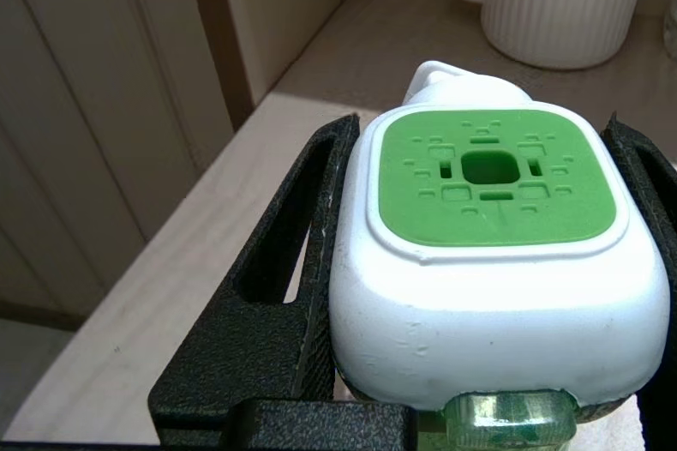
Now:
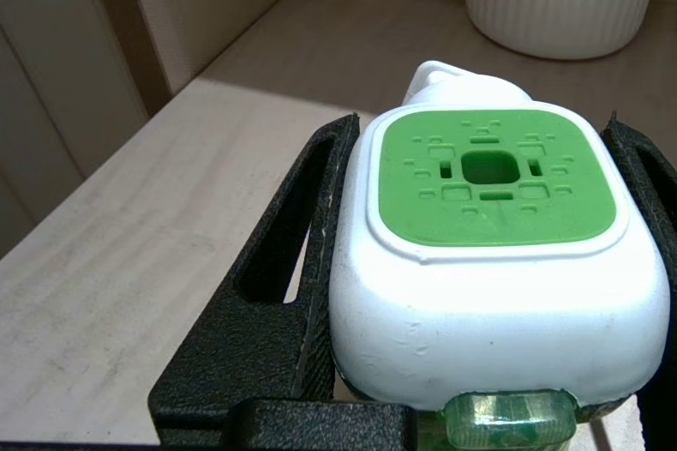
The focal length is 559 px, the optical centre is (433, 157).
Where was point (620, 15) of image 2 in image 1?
[608, 32]
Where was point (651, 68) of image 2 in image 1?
[634, 73]
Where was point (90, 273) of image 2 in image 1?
[224, 241]
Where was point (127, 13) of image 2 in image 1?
[226, 43]
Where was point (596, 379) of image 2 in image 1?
on the gripper
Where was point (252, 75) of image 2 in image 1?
[315, 88]
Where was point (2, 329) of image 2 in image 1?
[170, 281]
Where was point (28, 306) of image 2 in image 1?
[185, 265]
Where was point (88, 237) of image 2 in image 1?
[216, 216]
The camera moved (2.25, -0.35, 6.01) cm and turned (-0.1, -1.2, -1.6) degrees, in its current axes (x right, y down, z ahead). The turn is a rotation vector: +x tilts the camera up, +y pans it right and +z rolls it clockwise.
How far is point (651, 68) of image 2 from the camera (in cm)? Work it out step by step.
In image 1: (634, 73)
Lens distortion: small
Without the rotation = (634, 73) rotated by (0.1, 1.2, 1.6) degrees = (650, 77)
Shift in y = 77 - 68 = 9 px, too small to triangulate
Depth ≈ 26.2 cm
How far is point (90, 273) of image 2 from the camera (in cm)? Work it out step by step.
In image 1: (224, 241)
Lens distortion: small
Without the rotation = (224, 241) rotated by (0.1, 1.2, 1.6) degrees = (235, 234)
Shift in x = 235 - 90 = 145 px
Pixels from centre = 235 - 433 = -198 px
Depth = (focal length × move right - pixels from centre × move ahead) / shift = (559 × 2.25 - (-198) × 6.01) / 145 = (1257.75 - (-1189.98)) / 145 = 2447.73 / 145 = 16.9 cm
